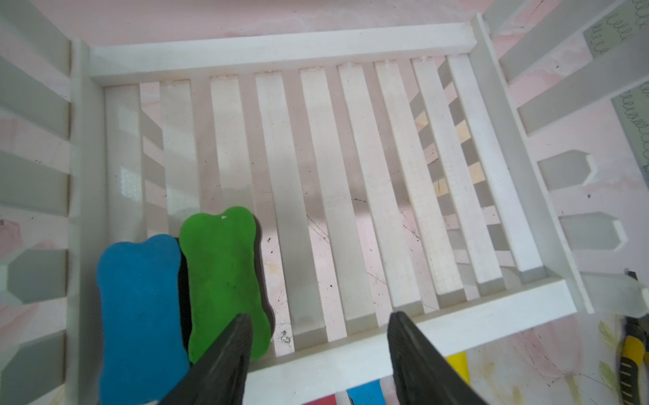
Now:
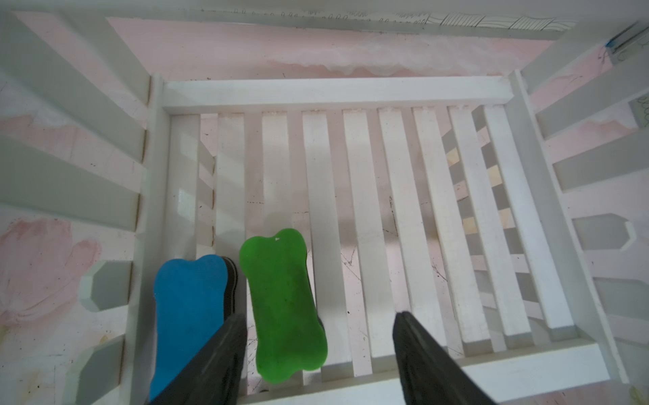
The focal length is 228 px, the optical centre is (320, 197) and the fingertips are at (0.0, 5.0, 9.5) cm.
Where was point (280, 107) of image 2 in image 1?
[228, 69]
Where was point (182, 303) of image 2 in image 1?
[130, 288]
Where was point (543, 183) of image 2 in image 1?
[509, 129]
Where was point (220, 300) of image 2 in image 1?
[174, 281]
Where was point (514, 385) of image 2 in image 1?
[488, 329]
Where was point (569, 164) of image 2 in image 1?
[533, 106]
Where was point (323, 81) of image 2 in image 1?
[274, 38]
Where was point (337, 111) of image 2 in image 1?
[293, 71]
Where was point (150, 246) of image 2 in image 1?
[90, 232]
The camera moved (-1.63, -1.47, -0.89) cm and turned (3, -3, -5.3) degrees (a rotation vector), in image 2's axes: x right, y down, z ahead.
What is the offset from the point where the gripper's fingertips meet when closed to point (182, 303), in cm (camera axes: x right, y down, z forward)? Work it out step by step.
Same point in image 1: (130, 288)
Lens distortion: small
Corrected for the turn = (130, 288) rotated by (-3, 3, 5.3) degrees = (138, 281)
Shift in x = 138 - 182 = -44 px
Pixels from centre = 138 - 320 = -182 px
Depth = (focal length * move right - pixels from centre * move ahead) / shift = (228 * (-1.63) - (-182) * (-0.89)) / (-44) = (-371.64 - 161.98) / (-44) = -533.62 / (-44) = 12.1 cm
Right of the camera ~ -7.3 cm
Down from the camera ~ 5.3 cm
Offset = (right, down, depth) - fingertips = (-7.3, 5.3, 12.1) - (0.0, 5.0, 9.5) = (-7.3, 0.3, 2.6) cm
Between the fingers? no
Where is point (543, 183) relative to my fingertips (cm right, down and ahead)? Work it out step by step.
Same point in image 1: (509, 129)
Lens distortion: small, but non-square pixels can throw off triangulation
Estimated depth ~ 16.9 cm
Right of the camera = (x - centre x) * depth / focal length = (543 - 320) * 16.9 / 228 = 16.5 cm
Down from the camera = (y - centre y) * depth / focal length = (183 - 197) * 16.9 / 228 = -1.0 cm
Offset = (right, down, depth) - fingertips = (16.5, -1.0, 16.9) - (0.0, 5.0, 9.5) = (16.5, -6.0, 7.4) cm
Between the fingers? no
